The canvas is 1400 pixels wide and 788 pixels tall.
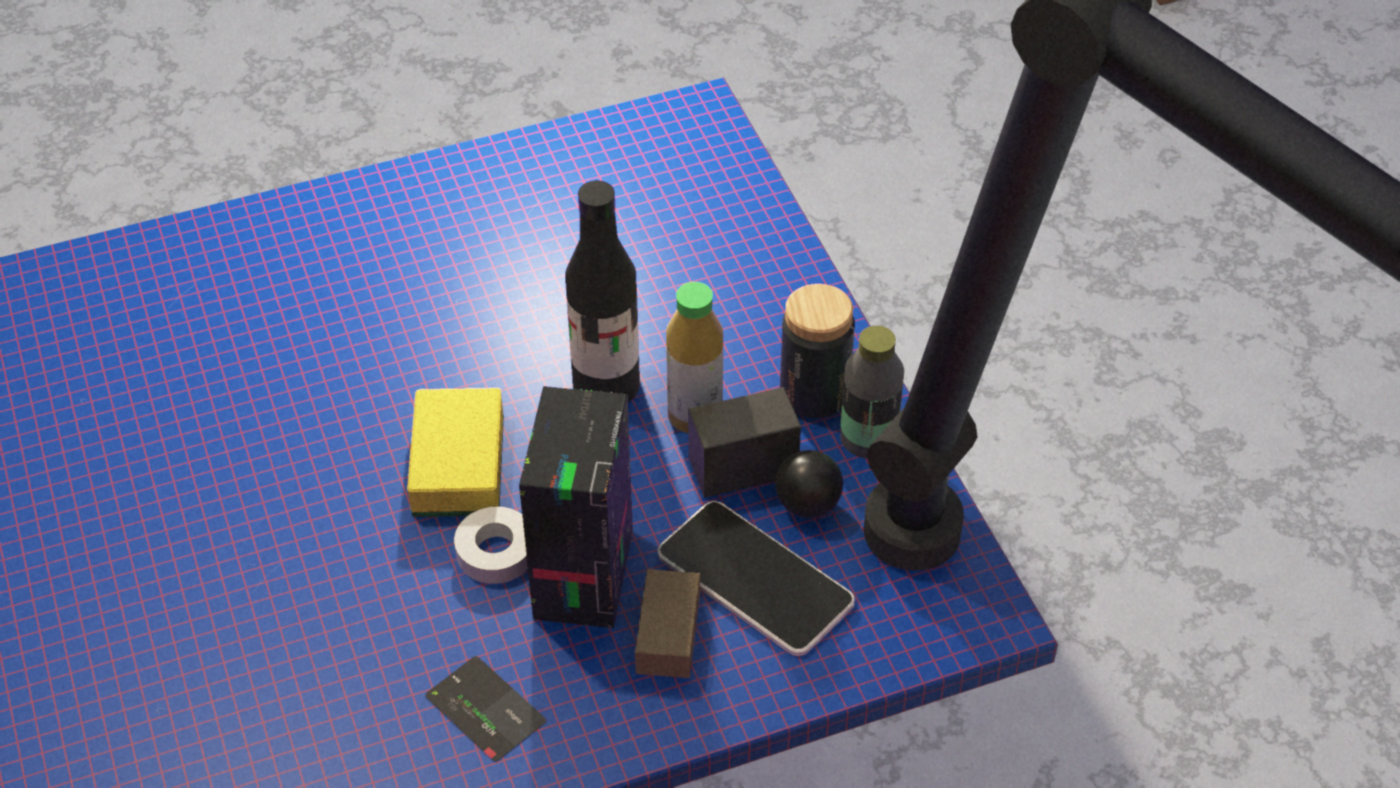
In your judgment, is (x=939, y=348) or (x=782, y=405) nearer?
(x=939, y=348)

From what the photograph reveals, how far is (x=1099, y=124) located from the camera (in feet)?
10.827

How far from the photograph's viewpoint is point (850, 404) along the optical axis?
1801mm

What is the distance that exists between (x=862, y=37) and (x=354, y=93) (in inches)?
31.98

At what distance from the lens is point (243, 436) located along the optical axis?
1858mm

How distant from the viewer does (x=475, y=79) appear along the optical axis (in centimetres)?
337.3

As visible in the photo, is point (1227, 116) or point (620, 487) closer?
point (1227, 116)

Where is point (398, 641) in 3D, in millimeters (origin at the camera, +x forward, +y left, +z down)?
(1715, 241, 198)

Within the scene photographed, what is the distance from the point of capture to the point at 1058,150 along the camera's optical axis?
1389 mm

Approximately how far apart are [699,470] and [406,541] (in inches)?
9.89

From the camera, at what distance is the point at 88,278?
1.985m

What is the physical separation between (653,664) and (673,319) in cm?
29.3

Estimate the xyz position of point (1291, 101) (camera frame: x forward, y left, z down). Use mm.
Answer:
(3335, -920, -455)

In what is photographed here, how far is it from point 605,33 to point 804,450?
5.891 feet

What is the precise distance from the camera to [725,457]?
5.835 feet

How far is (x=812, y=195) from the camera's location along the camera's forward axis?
10.488ft

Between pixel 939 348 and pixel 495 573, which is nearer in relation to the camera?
pixel 939 348
